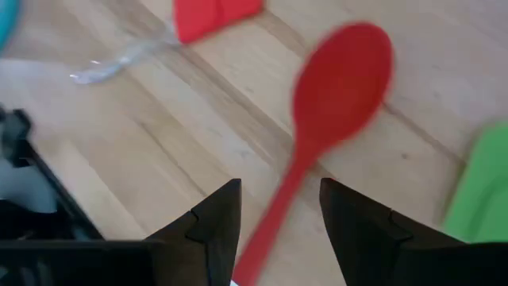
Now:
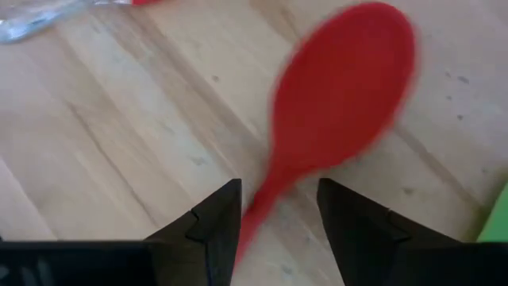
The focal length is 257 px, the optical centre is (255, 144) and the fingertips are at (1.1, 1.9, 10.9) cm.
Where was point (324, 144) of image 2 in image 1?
[334, 126]
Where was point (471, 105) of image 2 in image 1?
[443, 85]
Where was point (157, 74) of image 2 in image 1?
[204, 92]
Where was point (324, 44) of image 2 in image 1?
[326, 55]
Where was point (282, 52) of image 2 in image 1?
[296, 64]
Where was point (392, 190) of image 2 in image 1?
[392, 156]
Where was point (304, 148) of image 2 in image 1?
[320, 132]
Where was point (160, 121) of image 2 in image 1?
[210, 128]
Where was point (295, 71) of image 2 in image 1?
[306, 79]
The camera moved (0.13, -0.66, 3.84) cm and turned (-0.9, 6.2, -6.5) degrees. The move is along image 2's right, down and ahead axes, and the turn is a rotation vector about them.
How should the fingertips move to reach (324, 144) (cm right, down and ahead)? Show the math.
In image 1: (334, 126)
Lens distortion: small
Corrected for the turn = (334, 126) rotated by (0.9, -6.2, 6.5) degrees = (306, 130)
Shift in x = 306 - 324 = -18 px
Pixels from centre = 306 - 255 = 51 px
Depth = (focal length * move right - pixels from centre * move ahead) / shift = (257 * 0.13 - 51 * 3.84) / (-18) = (33.41 - 195.84) / (-18) = -162.43 / (-18) = 9.0 cm
Right of the camera = (x - centre x) * depth / focal length = (324 - 255) * 9.0 / 257 = 2.4 cm
Down from the camera = (y - centre y) * depth / focal length = (144 - 144) * 9.0 / 257 = 0.0 cm
From the fingertips = (right, down, depth) - fingertips = (2.4, 0.0, 9.0) - (1.1, 1.9, 10.9) = (1.3, -1.9, -1.9) cm
Would the fingertips close on that exact spot? no
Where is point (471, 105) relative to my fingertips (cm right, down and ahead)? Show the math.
In image 1: (443, 85)
Lens distortion: small
Corrected for the turn = (443, 85) rotated by (0.9, -6.2, 6.5) degrees = (409, 104)
Shift in x = 409 - 471 = -62 px
Pixels from centre = 409 - 255 = 154 px
Depth = (focal length * move right - pixels from centre * move ahead) / shift = (257 * 0.13 - 154 * 3.84) / (-62) = (33.41 - 591.36) / (-62) = -557.95 / (-62) = 9.0 cm
Right of the camera = (x - centre x) * depth / focal length = (471 - 255) * 9.0 / 257 = 7.6 cm
Down from the camera = (y - centre y) * depth / focal length = (105 - 144) * 9.0 / 257 = -1.4 cm
From the fingertips = (right, down, depth) - fingertips = (7.6, -1.4, 9.0) - (1.1, 1.9, 10.9) = (6.5, -3.3, -1.9) cm
Would the fingertips close on that exact spot? no
